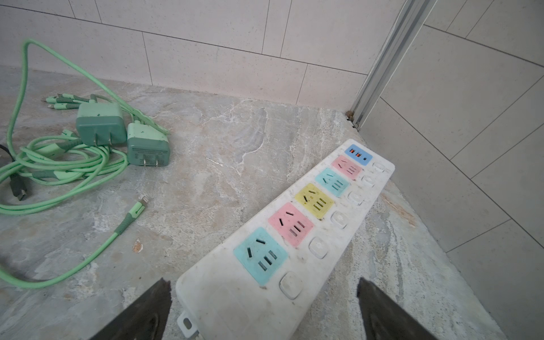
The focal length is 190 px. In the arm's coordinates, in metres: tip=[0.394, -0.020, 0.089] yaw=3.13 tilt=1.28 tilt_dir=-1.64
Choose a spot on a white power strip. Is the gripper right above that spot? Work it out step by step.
White power strip: pixel (248, 292)
Spot straight below the gripper: (246, 321)
Error right in the picture ~ 0.001 m
Error up in the picture ~ 0.017 m
Picture right, in the arm's axes = (cos(yaw), sin(yaw)) = (cos(3.13), sin(3.13)) = (-1.000, 0.012)
Picture up, in the arm's axes = (-sin(yaw), cos(yaw)) = (-0.012, -1.000)
Move = error right * picture right + error up * picture up = 0.001 * (-1.000, 0.012) + 0.017 * (-0.012, -1.000) = (-0.001, -0.017) m
Target = tip + move = (0.394, -0.020) + (-0.001, -0.017) = (0.393, -0.037) m
Distance to move = sqrt((-0.001)**2 + (-0.017)**2) = 0.017 m
Lined up (within 0.02 m)? 0.017 < 0.02, so yes
